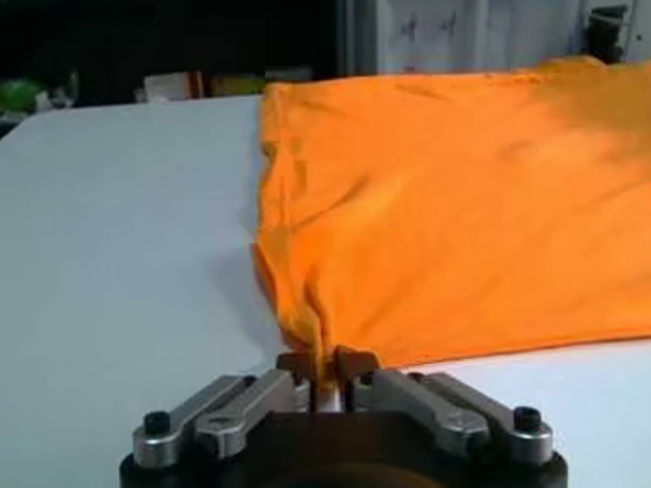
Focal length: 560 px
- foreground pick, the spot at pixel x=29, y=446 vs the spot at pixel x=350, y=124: the spot at pixel x=29, y=446
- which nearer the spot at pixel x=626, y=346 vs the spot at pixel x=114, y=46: the spot at pixel x=626, y=346
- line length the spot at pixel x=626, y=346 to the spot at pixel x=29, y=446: 9.3 inches
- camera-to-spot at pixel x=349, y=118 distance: 19.6 inches
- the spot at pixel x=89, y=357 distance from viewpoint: 9.5 inches
